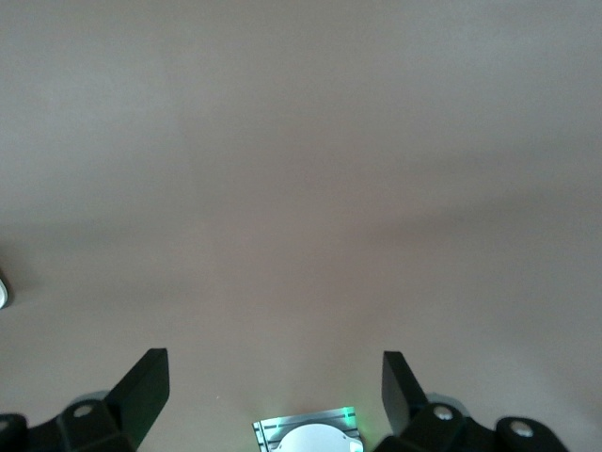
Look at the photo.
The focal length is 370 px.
What's the range from the camera to the surface at (363,189)? Tell me briefly.
=> 21.7 inches from the camera.
So how far is the surface at (161,187) from the surface at (46,385)? Tell me briefly.
=> Best guess: 17.3 inches.
Estimate how far from the lens the surface at (46,385) is. Tell me briefly.
=> The depth is 25.6 inches.
Measure how far the surface at (174,429) and the surface at (431,202) are from each other. Tell me briefly.
=> Somewhere around 24.6 inches.
Need depth of the surface at (157,436) from the camera. Tell me briefly.
=> 27.3 inches from the camera.
